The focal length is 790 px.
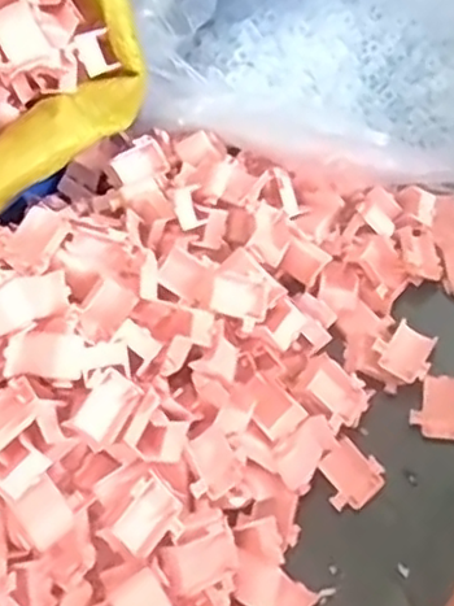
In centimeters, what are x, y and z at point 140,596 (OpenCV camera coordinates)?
(-3.5, 12.0, 34.1)

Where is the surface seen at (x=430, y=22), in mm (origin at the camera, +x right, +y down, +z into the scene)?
(126, -174, 469)

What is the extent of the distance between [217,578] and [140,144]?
222mm

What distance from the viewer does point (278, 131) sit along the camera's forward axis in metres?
0.413

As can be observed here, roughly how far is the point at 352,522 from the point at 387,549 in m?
0.020

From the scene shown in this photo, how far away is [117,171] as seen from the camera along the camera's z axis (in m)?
0.425

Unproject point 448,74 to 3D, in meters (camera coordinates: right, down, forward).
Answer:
(0.134, -0.138, 0.457)

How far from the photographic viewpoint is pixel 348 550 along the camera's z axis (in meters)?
0.378

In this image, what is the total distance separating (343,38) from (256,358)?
0.217 meters

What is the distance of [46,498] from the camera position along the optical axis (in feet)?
1.151

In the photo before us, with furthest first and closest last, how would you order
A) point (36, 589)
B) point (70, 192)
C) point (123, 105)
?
point (70, 192)
point (123, 105)
point (36, 589)

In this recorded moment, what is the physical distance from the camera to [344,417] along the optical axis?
0.389 meters

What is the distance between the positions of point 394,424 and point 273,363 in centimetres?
6.8

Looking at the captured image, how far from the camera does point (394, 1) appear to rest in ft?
1.560

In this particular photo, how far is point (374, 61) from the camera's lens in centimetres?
47.6

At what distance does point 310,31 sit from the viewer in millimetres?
480

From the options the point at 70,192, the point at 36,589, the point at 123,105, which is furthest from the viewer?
the point at 70,192

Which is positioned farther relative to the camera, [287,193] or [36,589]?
[287,193]

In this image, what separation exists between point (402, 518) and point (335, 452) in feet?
0.145

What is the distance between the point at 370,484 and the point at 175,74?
24.3cm

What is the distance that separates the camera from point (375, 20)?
0.480 m

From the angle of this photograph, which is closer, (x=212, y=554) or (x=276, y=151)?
(x=212, y=554)
